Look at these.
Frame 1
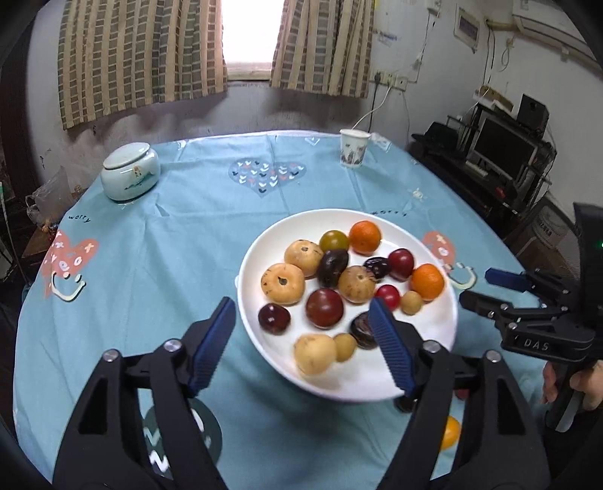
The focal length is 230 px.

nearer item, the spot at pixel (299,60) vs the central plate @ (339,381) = central plate @ (339,381)
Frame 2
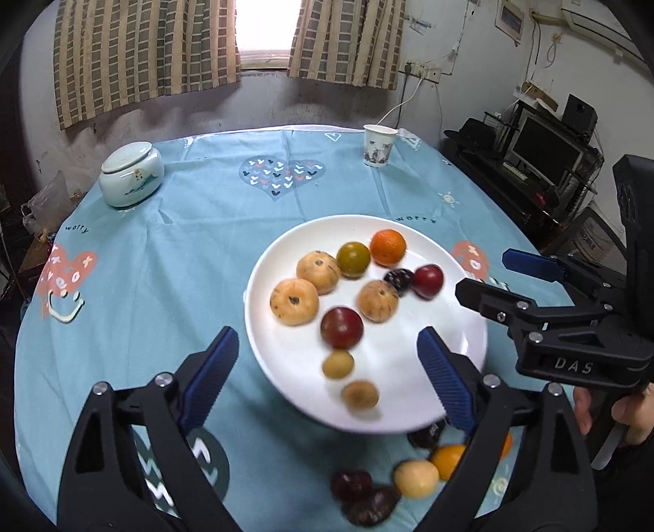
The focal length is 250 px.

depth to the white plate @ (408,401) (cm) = 19
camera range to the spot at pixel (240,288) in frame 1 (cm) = 22
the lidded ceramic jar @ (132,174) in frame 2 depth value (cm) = 30
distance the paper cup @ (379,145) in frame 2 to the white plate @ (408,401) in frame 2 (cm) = 46
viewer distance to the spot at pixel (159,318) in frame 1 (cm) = 21
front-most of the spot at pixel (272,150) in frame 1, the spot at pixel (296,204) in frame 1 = spot at pixel (296,204) in frame 1
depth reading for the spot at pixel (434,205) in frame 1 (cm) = 43
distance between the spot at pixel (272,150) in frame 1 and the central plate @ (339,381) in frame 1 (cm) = 51
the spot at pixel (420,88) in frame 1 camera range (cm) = 103
